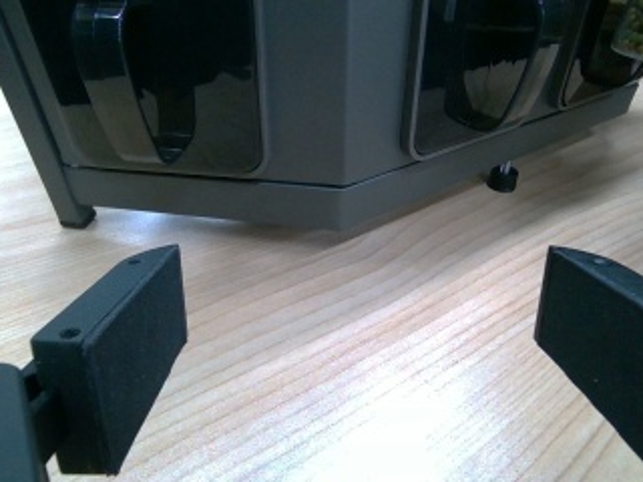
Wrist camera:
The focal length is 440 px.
The camera depth at the spot at (x=513, y=147) is 25.7 cm.
The camera depth at the spot at (x=226, y=370) is 16.0 cm.
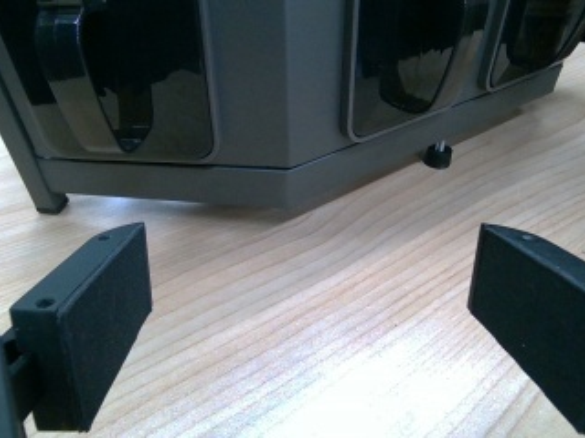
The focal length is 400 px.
The camera depth at the spot at (x=328, y=422) is 13.4 cm.
The camera depth at the spot at (x=191, y=166) is 19.3 cm.
